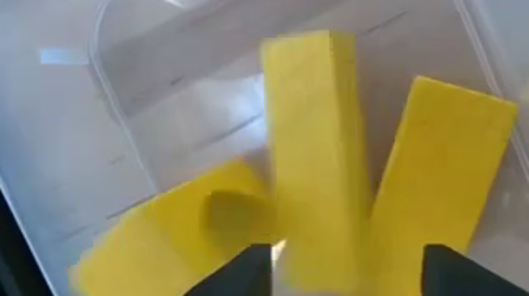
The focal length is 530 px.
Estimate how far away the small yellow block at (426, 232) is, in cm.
14.8
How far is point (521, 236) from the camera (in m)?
0.166
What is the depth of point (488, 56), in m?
0.158
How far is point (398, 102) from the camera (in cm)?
16.6
